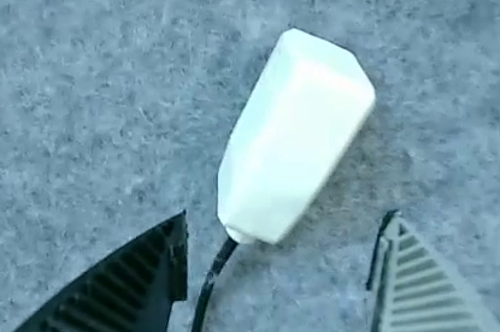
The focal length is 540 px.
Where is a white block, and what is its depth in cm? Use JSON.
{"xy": [296, 134], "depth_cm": 12.8}
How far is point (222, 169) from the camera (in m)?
0.155
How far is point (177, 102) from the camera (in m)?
0.163
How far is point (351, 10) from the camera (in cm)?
14.7
